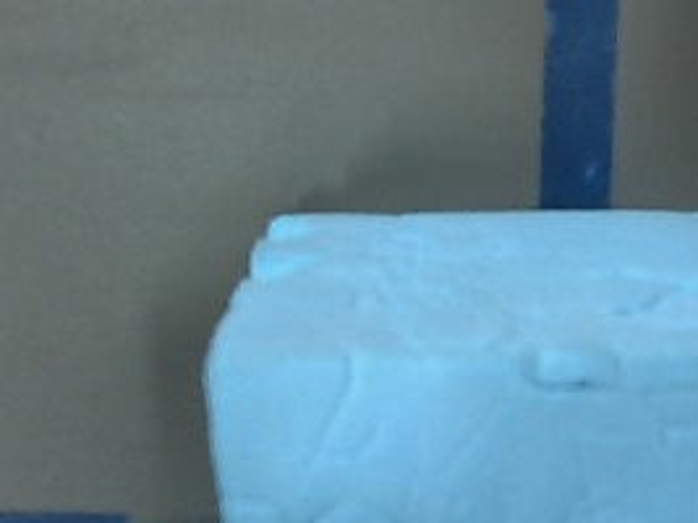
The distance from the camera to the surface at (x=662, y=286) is 13.4 centimetres.
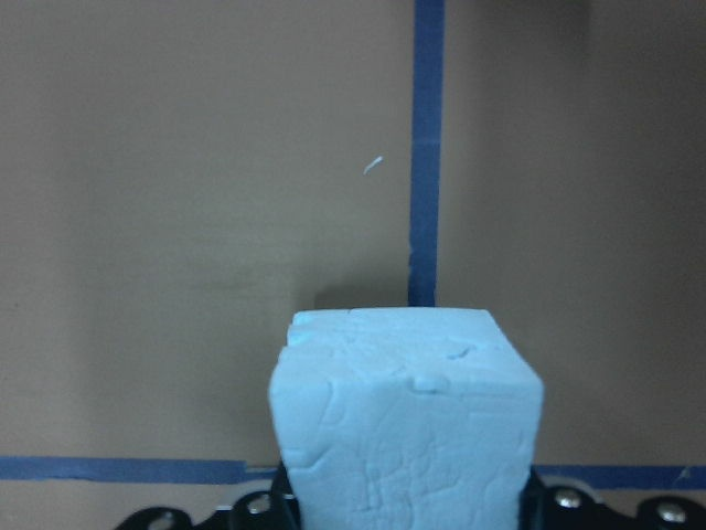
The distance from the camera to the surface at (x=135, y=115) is 17.4 centimetres.
